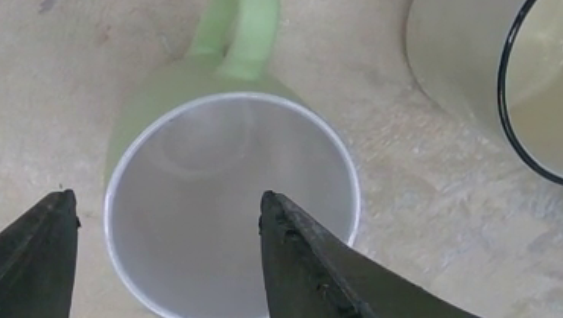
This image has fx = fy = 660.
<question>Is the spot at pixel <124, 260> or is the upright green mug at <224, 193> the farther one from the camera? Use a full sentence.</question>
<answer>Of the spot at pixel <124, 260> and the upright green mug at <224, 193>, the one farther from the camera is the upright green mug at <224, 193>.</answer>
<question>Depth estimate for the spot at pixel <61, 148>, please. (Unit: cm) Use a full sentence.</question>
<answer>From where the picture was taken, the spot at pixel <61, 148> is about 28.8 centimetres away.</answer>
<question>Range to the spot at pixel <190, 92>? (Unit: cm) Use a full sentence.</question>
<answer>From the lens, the spot at pixel <190, 92> is about 19.7 centimetres away.</answer>
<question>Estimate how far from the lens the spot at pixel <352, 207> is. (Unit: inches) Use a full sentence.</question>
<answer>The distance between the lens and the spot at pixel <352, 207> is 8.4 inches.</answer>
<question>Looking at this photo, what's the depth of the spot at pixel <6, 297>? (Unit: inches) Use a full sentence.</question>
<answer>The camera sees the spot at pixel <6, 297> at a depth of 3.3 inches.</answer>
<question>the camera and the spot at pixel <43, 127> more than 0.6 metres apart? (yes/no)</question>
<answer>no</answer>
